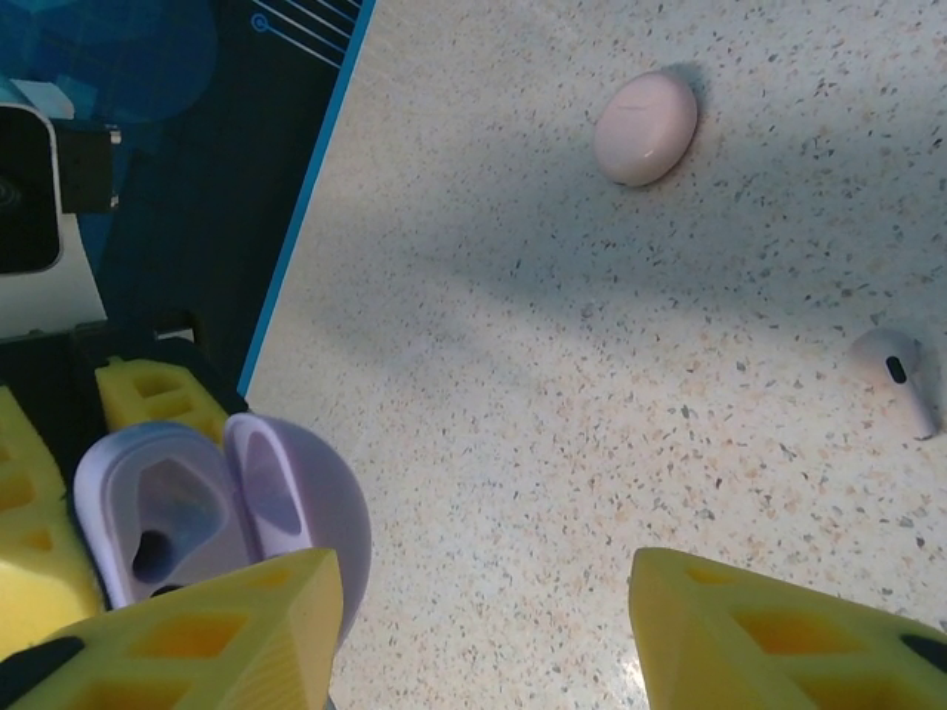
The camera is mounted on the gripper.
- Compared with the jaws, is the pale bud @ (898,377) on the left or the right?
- Right.
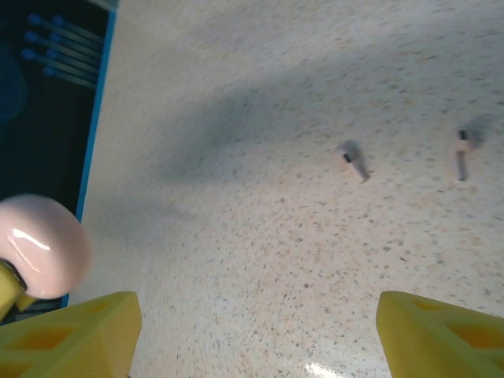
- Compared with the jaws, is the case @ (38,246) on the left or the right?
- Left.
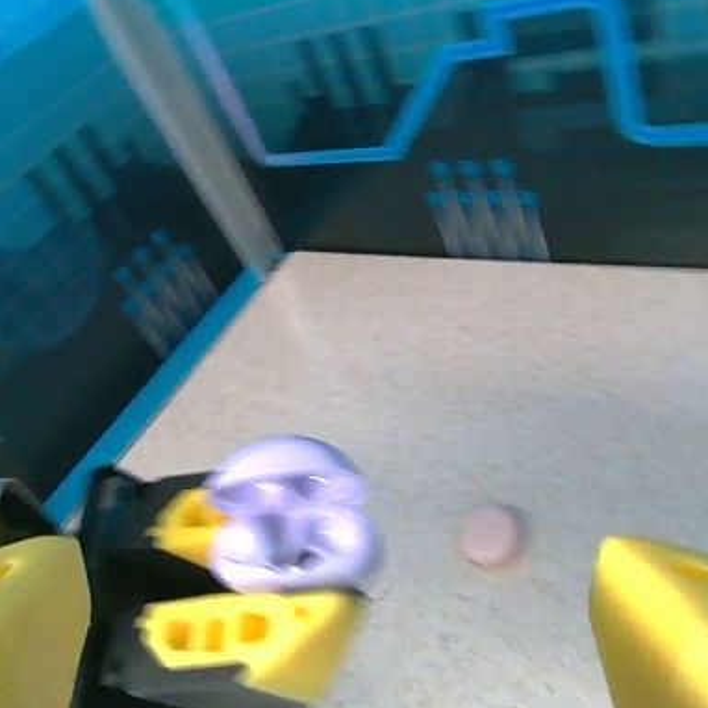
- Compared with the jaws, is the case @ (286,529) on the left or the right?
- Left.
